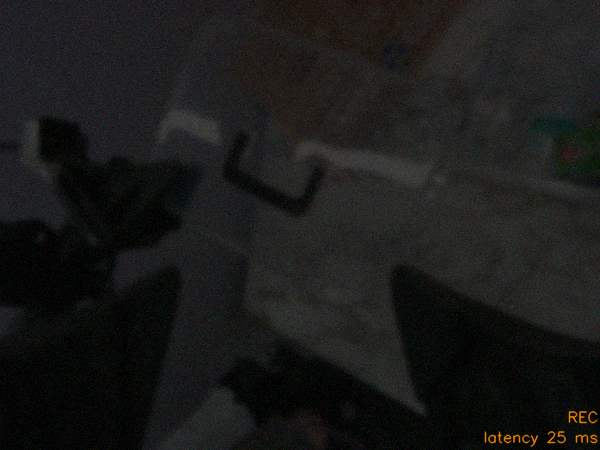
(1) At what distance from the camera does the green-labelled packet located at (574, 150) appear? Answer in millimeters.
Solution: 249 millimeters
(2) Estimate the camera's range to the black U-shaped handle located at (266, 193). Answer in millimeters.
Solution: 281 millimeters
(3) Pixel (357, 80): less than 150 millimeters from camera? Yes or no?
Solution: no
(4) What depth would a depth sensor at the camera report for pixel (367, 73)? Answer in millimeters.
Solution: 249 millimeters
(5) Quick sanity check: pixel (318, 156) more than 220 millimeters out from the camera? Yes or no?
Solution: yes
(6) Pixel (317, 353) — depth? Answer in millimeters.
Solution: 603 millimeters
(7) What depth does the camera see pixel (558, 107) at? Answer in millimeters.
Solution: 332 millimeters
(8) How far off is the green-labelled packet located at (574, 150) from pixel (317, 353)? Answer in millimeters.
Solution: 468 millimeters
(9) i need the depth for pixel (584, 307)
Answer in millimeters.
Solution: 339 millimeters
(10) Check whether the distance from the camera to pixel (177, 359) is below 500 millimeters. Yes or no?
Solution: no
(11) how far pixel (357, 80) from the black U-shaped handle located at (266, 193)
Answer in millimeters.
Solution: 103 millimeters
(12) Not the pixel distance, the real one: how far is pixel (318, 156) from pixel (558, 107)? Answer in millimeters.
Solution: 236 millimeters
